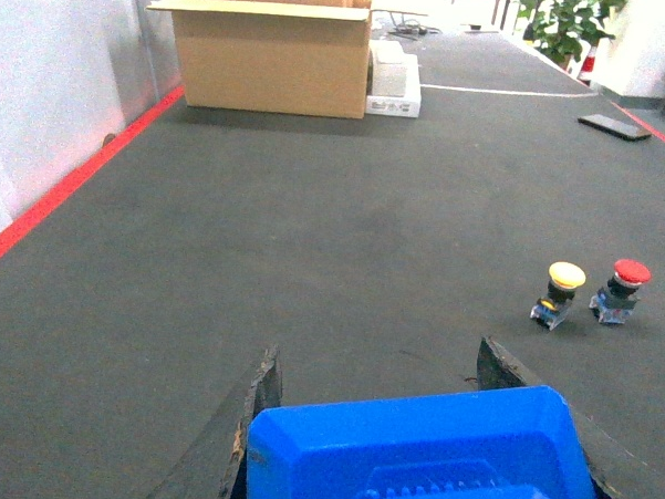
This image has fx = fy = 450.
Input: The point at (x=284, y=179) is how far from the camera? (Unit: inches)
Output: Roughly 33.7 inches
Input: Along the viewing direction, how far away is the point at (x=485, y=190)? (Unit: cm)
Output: Roughly 85.3 centimeters
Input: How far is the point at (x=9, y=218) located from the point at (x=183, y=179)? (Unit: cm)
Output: Roughly 27.8 centimeters
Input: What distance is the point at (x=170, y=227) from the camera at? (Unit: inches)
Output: Roughly 27.9 inches
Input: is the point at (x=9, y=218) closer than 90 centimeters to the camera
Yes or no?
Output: Yes
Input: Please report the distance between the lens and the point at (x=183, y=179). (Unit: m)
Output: Roughly 0.846 meters
